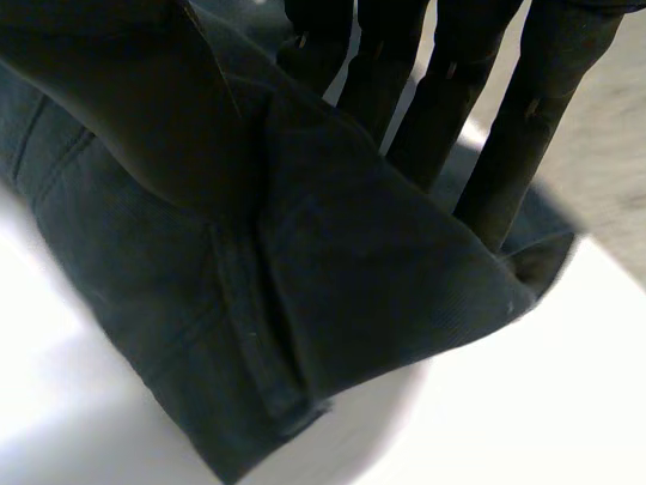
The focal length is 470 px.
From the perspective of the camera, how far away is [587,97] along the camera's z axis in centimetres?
60.6

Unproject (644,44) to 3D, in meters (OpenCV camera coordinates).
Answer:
(0.387, -0.238, 0.560)

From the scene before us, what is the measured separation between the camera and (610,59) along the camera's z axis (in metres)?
0.584

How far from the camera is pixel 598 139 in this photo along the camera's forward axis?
60.2 cm

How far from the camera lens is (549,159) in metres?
0.644

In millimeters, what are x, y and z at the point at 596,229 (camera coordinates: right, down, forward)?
(360, -17, 614)

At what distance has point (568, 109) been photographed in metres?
0.622

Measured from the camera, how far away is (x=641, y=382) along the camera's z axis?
1.156 ft

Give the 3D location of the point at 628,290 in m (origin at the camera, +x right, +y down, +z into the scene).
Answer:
(0.352, 0.055, 0.534)

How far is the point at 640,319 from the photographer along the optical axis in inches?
18.55

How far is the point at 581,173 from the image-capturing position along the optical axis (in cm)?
61.8

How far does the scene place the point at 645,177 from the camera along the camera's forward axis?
1.878ft
